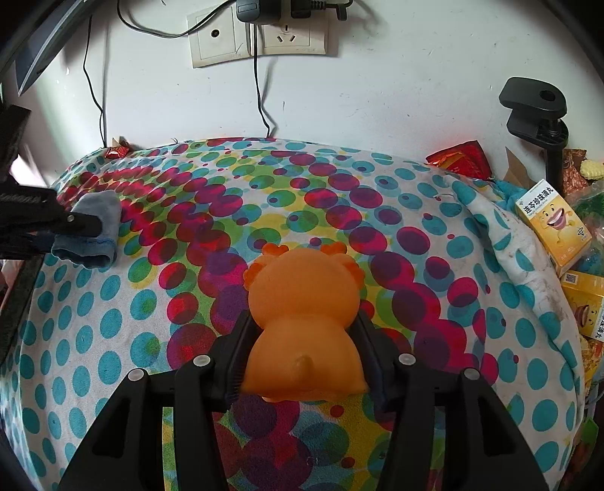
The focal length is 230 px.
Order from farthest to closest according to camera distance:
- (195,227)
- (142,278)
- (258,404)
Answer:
1. (195,227)
2. (142,278)
3. (258,404)

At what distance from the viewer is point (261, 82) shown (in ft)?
0.708

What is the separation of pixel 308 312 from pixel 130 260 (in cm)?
16.4

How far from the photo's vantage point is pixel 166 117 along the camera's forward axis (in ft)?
0.870

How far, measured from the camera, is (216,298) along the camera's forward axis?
13.7 cm

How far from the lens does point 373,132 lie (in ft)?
0.780

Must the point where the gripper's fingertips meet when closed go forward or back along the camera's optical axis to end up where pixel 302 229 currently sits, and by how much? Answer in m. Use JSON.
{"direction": "forward", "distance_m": 0.043}

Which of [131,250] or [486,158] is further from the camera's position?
[486,158]

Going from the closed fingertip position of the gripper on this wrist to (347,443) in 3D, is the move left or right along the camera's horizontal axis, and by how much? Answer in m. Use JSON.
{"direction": "right", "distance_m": 0.021}

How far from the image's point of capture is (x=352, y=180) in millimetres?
211

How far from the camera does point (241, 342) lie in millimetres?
84

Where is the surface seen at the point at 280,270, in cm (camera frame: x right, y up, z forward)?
(-0.9, -0.6, 10.0)

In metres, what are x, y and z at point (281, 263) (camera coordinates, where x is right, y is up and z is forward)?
(-0.009, -0.003, 0.102)

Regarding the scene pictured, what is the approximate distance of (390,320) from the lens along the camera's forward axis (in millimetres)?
124

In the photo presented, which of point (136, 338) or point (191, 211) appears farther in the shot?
point (191, 211)

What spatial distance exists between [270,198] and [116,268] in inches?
5.94

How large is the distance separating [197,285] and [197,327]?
0.031m

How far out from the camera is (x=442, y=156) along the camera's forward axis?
8.81 inches

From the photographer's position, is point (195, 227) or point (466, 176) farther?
point (466, 176)

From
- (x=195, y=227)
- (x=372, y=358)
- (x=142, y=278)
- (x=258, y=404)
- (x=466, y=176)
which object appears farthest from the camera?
(x=466, y=176)

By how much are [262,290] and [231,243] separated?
0.079 m

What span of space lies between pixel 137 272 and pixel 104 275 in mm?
43

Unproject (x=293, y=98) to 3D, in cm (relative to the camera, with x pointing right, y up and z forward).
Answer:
(-1.0, 18.5, 22.6)

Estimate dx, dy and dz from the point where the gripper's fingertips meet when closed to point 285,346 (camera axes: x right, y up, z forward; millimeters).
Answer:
(-7, 5, -54)

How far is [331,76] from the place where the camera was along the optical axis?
0.641 ft

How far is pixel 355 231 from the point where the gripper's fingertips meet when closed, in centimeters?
7.8
